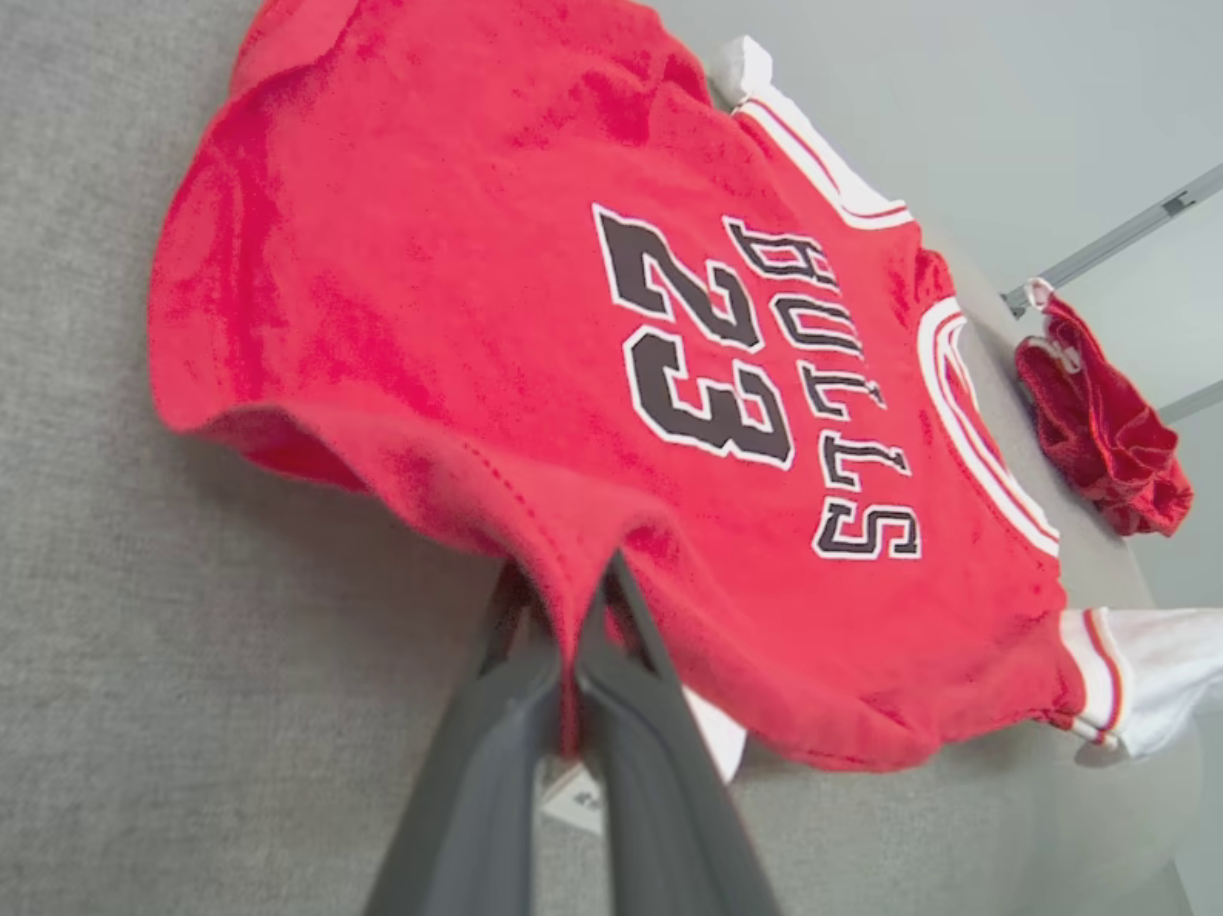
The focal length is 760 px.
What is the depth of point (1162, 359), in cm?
119.4
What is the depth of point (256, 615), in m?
0.151
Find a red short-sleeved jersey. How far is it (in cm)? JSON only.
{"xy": [553, 307], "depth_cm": 23.3}
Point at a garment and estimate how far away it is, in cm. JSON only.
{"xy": [1108, 437], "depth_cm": 47.6}
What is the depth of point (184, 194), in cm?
16.3
